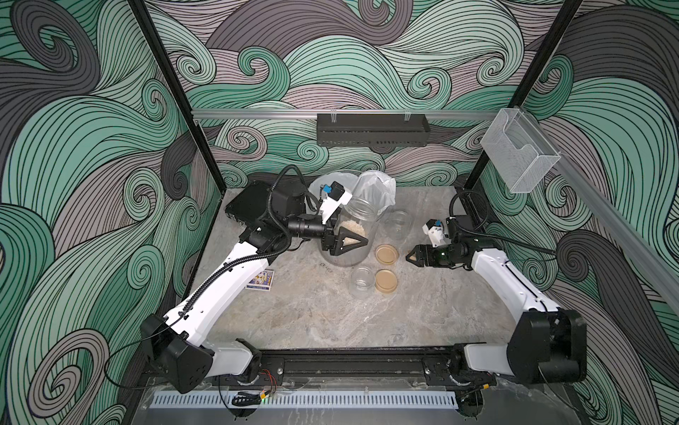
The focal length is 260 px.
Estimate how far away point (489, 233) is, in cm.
111.3
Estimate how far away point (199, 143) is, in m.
1.052
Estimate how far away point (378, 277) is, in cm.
93.2
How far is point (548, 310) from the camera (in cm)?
43.3
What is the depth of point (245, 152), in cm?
113.3
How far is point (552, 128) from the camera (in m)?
0.802
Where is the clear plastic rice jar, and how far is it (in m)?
(399, 224), 0.995 m
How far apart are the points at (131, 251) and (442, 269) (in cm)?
101.4
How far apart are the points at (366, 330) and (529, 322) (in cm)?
51.2
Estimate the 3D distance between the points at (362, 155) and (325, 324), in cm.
70.7
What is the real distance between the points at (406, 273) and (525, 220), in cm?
45.9
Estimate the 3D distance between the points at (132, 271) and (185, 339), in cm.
48.2
